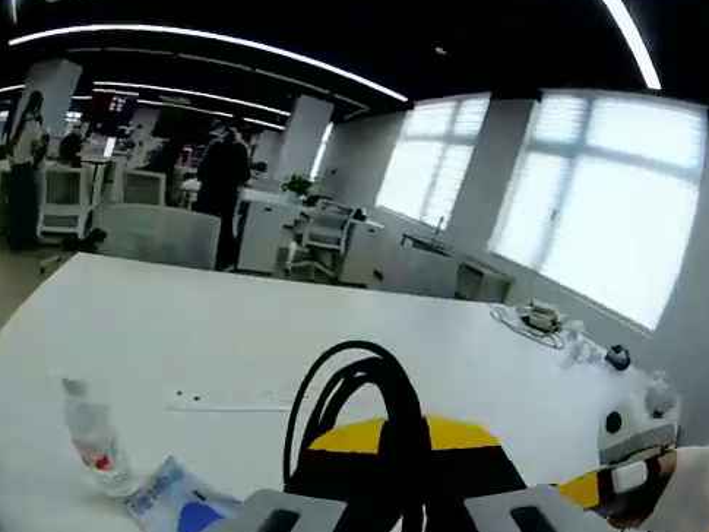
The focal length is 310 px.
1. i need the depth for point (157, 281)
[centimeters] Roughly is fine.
75 cm
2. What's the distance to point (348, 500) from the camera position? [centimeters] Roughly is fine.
6 cm
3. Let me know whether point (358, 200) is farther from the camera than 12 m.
no
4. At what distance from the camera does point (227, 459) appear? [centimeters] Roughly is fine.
33 cm
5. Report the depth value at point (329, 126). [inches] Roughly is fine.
257 in
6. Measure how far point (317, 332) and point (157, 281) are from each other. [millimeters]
491 mm
